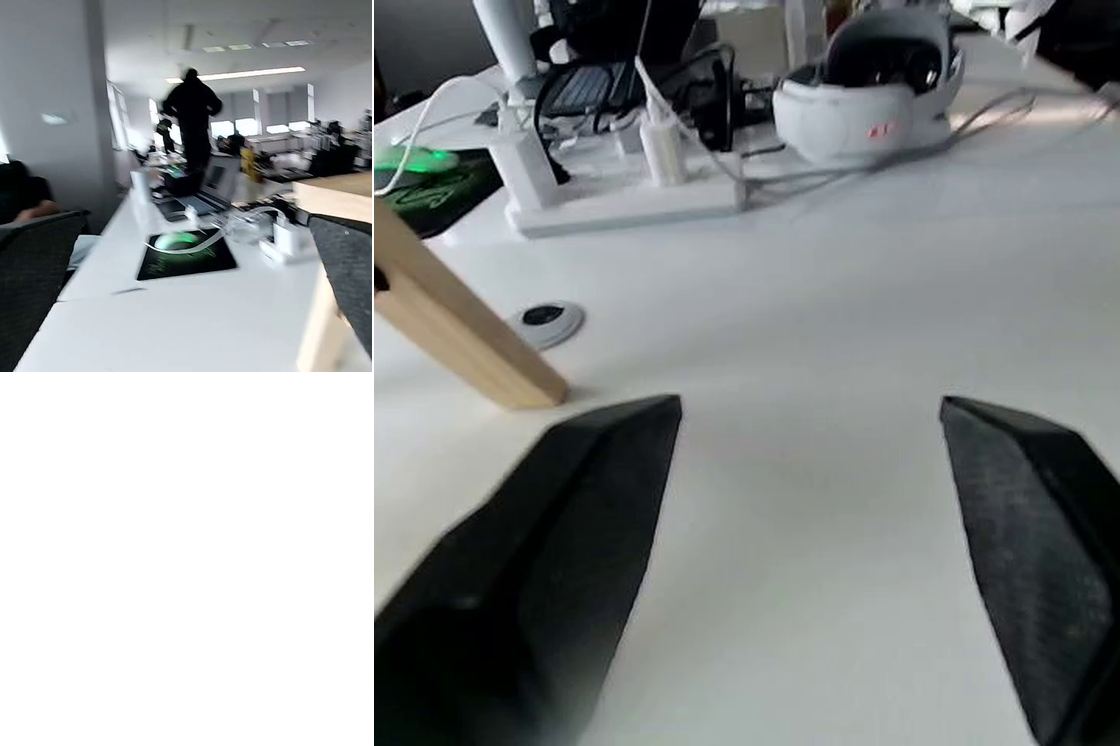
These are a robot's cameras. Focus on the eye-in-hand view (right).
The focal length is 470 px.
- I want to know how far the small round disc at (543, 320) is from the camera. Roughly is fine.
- 14 inches
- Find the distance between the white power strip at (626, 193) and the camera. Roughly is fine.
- 19 inches
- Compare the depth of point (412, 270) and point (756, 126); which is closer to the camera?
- Point (412, 270)
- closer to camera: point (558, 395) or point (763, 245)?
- Point (558, 395)
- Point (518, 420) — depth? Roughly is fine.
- 11 inches
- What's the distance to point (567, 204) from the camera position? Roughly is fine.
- 18 inches
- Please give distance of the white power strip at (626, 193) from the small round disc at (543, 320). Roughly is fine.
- 7 inches
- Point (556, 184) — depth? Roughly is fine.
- 19 inches
